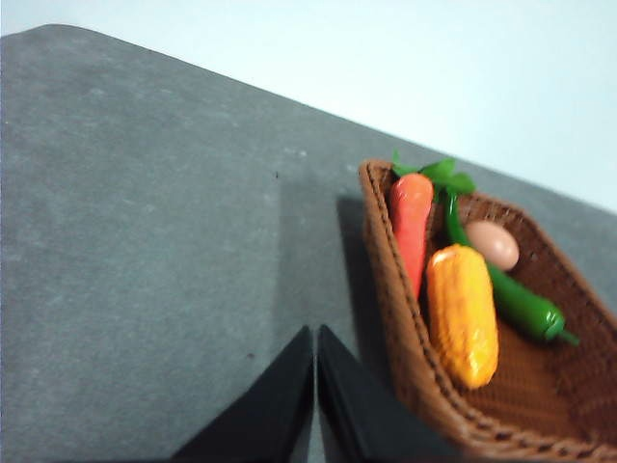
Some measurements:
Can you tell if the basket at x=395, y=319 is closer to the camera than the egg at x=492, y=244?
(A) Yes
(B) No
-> A
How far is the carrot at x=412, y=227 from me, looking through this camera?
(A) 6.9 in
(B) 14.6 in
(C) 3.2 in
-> B
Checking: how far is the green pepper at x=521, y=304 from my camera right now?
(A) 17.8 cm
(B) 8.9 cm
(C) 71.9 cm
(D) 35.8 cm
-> D
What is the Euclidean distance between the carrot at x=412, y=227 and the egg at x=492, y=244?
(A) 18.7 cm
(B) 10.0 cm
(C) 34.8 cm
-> B
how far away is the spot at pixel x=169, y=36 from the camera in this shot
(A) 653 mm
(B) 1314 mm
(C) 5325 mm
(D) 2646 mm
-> A
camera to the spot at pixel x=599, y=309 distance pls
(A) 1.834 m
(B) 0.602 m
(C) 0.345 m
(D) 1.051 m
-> C
